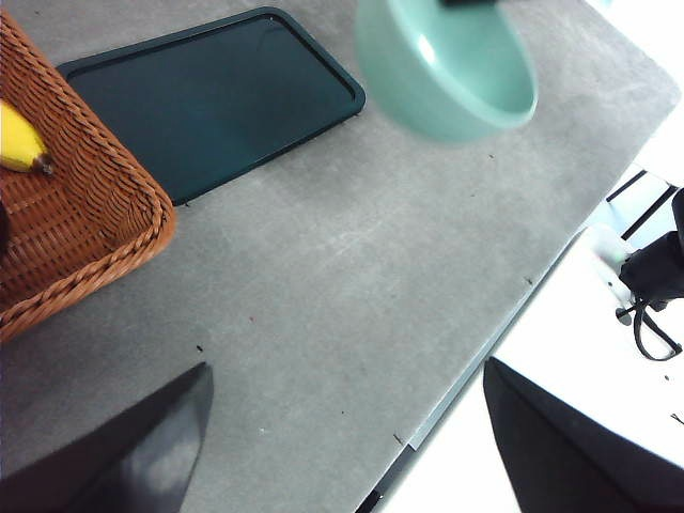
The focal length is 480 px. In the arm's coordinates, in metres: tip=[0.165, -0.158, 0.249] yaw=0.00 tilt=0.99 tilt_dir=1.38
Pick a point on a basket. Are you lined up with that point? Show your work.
Basket: at (87, 223)
Spot straight below the gripper: (250, 506)
Offset right in the image ≈ -0.140 m
Offset up in the image ≈ 0.174 m
Image right, in the arm's axes = (cos(yaw), sin(yaw)) = (cos(0.00), sin(0.00)) = (1.000, 0.000)
Image up, in the arm's axes = (-sin(yaw), cos(yaw)) = (0.000, 1.000)
Move = offset right × image right + offset up × image up = -0.140 × (1.000, 0.000) + 0.174 × (0.000, 1.000) = (-0.140, 0.174) m
Goal = tip + move = (0.165, -0.158) + (-0.140, 0.174) = (0.025, 0.016) m
Distance to move = √((-0.140)² + 0.174²) = 0.223 m
Lined up (within 0.02 m)? 0.223 ≥ 0.02, so no
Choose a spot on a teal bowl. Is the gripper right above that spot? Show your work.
Teal bowl: at (452, 45)
Spot straight below the gripper: (250, 506)
Offset right in the image ≈ 0.105 m
Offset up in the image ≈ 0.309 m
Image right, in the arm's axes = (cos(yaw), sin(yaw)) = (cos(0.00), sin(0.00)) = (1.000, 0.000)
Image up, in the arm's axes = (-sin(yaw), cos(yaw)) = (0.000, 1.000)
Move = offset right × image right + offset up × image up = 0.105 × (1.000, 0.000) + 0.309 × (0.000, 1.000) = (0.105, 0.309) m
Goal = tip + move = (0.165, -0.158) + (0.105, 0.309) = (0.270, 0.151) m
Distance to move = √(0.105² + 0.309²) = 0.326 m
Lined up (within 0.02 m)? 0.326 ≥ 0.02, so no
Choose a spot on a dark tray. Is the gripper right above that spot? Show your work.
Dark tray: at (207, 100)
Spot straight below the gripper: (250, 506)
Offset right in the image ≈ -0.081 m
Offset up in the image ≈ 0.333 m
Image right, in the arm's axes = (cos(yaw), sin(yaw)) = (cos(0.00), sin(0.00)) = (1.000, 0.000)
Image up, in the arm's axes = (-sin(yaw), cos(yaw)) = (0.000, 1.000)
Move = offset right × image right + offset up × image up = -0.081 × (1.000, 0.000) + 0.333 × (0.000, 1.000) = (-0.081, 0.333) m
Goal = tip + move = (0.165, -0.158) + (-0.081, 0.333) = (0.084, 0.175) m
Distance to move = √((-0.081)² + 0.333²) = 0.343 m
Lined up (within 0.02 m)? 0.343 ≥ 0.02, so no
